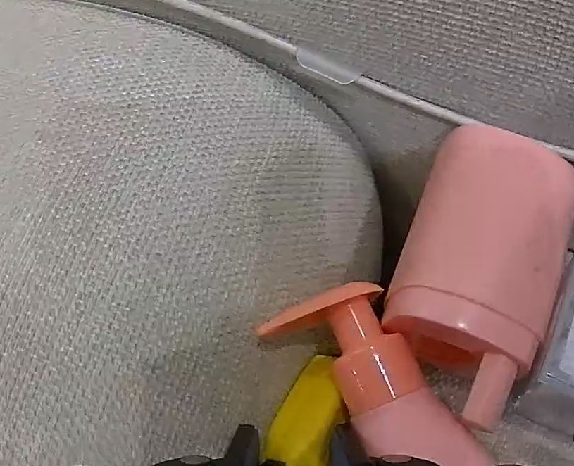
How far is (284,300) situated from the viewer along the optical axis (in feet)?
0.52

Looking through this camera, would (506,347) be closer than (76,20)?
Yes

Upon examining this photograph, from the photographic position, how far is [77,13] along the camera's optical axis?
165mm

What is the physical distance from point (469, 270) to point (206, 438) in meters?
0.09

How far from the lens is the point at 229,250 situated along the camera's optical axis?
0.15m

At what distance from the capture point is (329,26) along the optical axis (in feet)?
0.49

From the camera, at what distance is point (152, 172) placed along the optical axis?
151 mm

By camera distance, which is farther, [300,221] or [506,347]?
[300,221]

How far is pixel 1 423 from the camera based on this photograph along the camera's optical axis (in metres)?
0.12

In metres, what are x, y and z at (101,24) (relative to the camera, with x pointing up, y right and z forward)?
(0.073, -0.063, 0.164)

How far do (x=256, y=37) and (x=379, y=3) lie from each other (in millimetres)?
42

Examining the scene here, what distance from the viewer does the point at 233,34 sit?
0.16m

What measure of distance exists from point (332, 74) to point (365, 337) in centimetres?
8.2

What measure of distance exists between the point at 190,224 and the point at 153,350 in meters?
0.04

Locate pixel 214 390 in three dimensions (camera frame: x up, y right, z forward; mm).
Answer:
(-44, -21, 142)

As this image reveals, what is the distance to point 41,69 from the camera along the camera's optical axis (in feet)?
0.51

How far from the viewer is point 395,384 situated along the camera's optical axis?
138 mm

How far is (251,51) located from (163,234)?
0.07m

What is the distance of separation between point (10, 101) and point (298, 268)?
0.11 m

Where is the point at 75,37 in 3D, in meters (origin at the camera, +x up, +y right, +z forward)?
(0.069, -0.071, 0.162)
